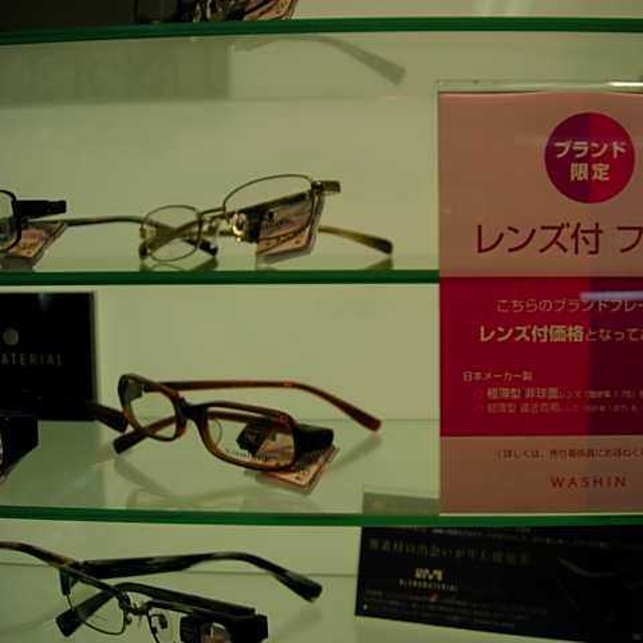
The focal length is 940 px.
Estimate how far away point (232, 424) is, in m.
0.537
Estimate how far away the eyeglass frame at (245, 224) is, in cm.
54.1
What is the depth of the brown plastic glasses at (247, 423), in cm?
56.5
